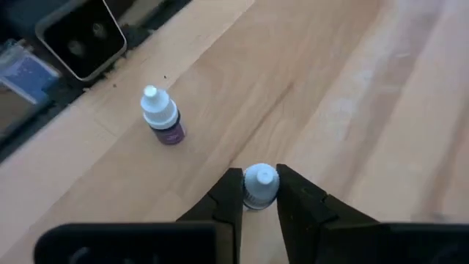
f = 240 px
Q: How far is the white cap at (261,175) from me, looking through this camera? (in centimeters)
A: Close to 8.8 centimeters.
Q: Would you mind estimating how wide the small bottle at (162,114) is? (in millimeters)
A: The small bottle at (162,114): about 17 millimeters.
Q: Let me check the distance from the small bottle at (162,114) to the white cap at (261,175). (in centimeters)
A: Close to 6.2 centimeters.
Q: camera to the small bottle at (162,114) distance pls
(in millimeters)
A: It's roughly 120 millimeters from the lens.
